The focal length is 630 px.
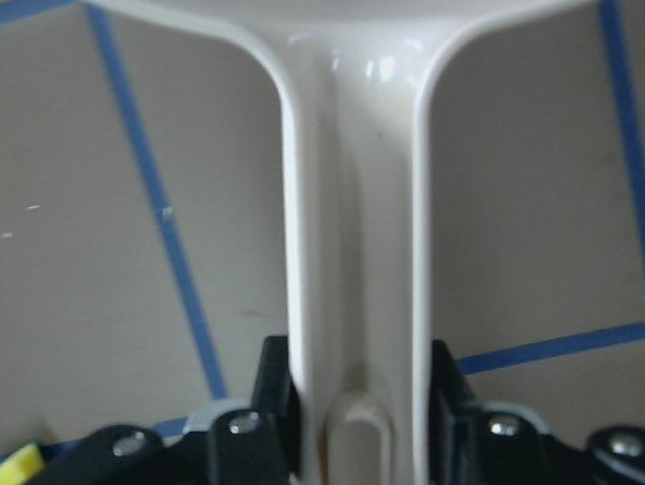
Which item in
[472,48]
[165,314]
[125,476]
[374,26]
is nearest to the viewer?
[125,476]

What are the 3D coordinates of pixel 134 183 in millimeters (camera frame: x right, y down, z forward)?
(-106, -33, 351)

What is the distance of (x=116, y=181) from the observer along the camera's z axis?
0.352m

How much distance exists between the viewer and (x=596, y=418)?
351 mm

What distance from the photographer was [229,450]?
100 millimetres

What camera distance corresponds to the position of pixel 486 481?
9.3cm

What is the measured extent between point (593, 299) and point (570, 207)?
0.168 feet

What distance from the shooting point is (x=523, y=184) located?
33.9 cm

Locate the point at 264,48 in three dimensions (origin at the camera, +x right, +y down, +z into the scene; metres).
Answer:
(-0.012, -0.040, 0.128)

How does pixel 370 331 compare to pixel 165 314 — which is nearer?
pixel 370 331

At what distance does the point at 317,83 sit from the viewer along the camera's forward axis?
132 mm

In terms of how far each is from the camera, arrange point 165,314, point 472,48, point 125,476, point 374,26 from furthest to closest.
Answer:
1. point 165,314
2. point 472,48
3. point 374,26
4. point 125,476

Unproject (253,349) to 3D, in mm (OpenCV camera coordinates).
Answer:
(-39, 61, 359)

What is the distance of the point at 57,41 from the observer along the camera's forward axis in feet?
1.132

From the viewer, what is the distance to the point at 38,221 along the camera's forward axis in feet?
1.174

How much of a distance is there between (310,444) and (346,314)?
0.096 ft

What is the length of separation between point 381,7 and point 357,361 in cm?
8.1

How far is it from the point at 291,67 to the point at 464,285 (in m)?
0.241

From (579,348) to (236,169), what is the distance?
0.694ft

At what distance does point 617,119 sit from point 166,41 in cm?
24.3

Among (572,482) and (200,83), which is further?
(200,83)

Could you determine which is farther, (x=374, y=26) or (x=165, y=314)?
(x=165, y=314)

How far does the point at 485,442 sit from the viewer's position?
103 millimetres
